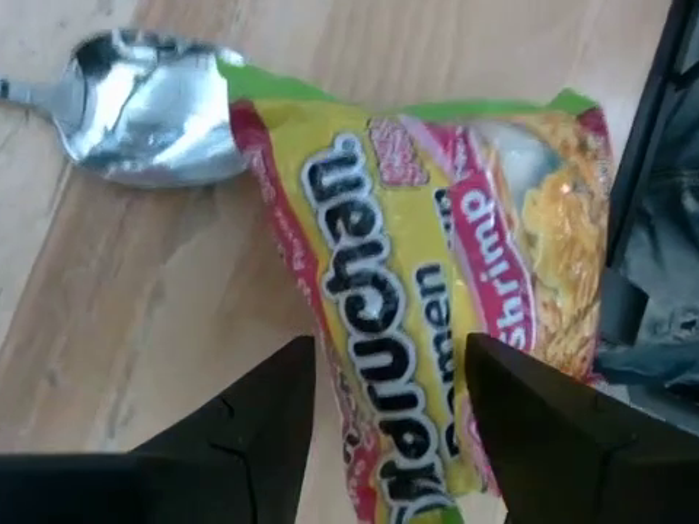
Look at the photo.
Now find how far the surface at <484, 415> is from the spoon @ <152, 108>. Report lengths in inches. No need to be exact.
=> 4 in.
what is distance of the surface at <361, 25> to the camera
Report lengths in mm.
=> 152 mm.
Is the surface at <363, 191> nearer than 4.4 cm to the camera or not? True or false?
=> False.
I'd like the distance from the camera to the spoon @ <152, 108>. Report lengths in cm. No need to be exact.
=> 11 cm.
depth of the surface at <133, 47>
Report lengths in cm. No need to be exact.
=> 11 cm.
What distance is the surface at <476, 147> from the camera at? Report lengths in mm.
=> 119 mm.
